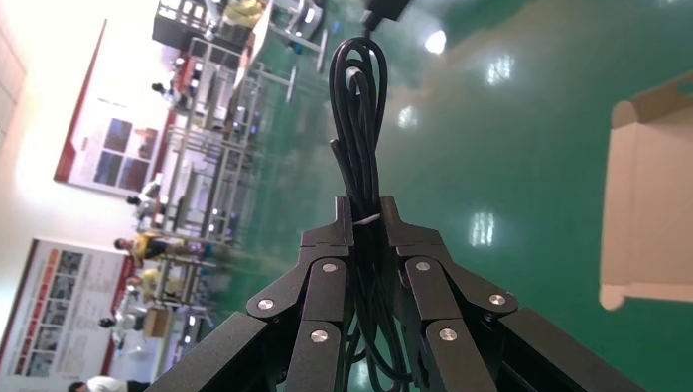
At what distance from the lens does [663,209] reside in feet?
1.67

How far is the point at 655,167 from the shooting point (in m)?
0.53

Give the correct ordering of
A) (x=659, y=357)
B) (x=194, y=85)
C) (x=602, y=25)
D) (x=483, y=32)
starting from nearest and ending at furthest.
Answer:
1. (x=659, y=357)
2. (x=602, y=25)
3. (x=483, y=32)
4. (x=194, y=85)

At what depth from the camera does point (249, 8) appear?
7.439 ft

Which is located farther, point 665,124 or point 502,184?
point 502,184

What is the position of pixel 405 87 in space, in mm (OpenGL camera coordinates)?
(160, 295, -1187)

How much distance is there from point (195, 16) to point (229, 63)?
331mm

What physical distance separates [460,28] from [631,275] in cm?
69.5

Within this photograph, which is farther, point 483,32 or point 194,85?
point 194,85

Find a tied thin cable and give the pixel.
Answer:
(359, 109)

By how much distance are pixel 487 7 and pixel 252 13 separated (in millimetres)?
1660

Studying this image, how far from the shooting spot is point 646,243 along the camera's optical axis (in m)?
0.52

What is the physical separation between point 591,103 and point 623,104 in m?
0.06

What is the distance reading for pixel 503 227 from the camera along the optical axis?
0.74 m

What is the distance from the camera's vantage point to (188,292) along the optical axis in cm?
263.8

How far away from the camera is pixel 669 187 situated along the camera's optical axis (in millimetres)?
507

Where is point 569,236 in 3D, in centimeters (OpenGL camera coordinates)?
(31.5, -5.8, -61.5)

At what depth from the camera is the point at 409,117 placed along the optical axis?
1.13 metres
